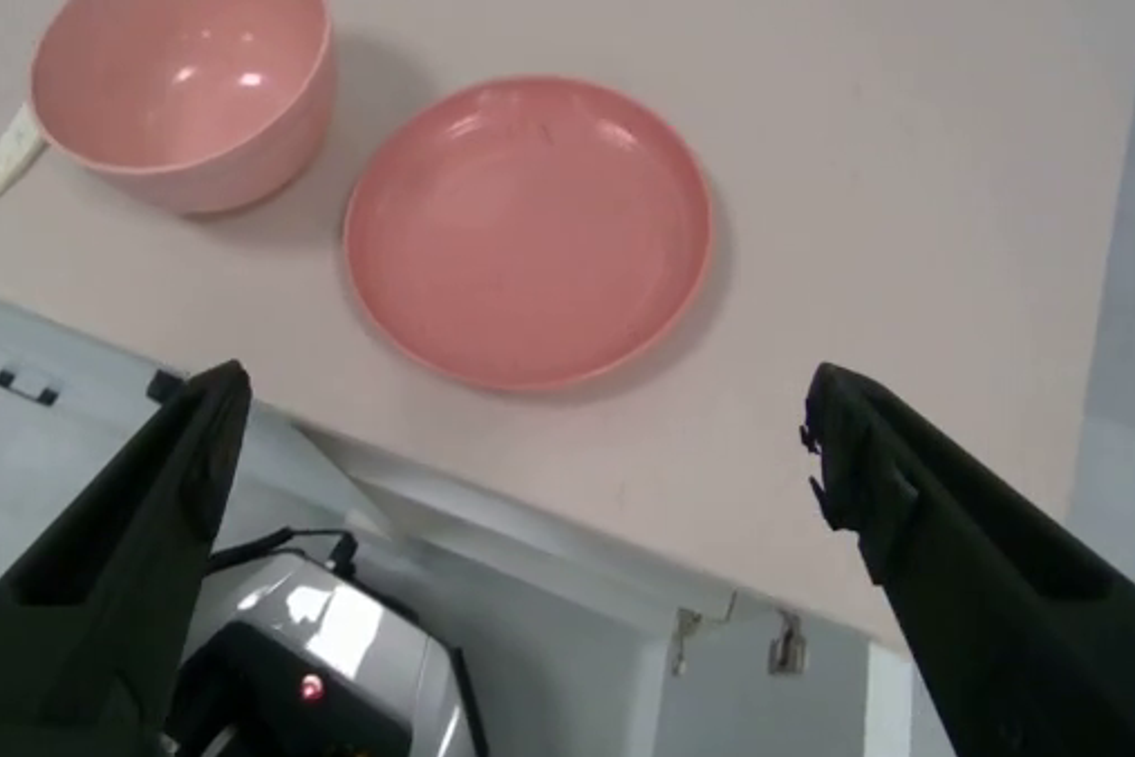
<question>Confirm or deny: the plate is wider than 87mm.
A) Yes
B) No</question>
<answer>A</answer>
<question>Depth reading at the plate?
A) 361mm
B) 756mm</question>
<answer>A</answer>
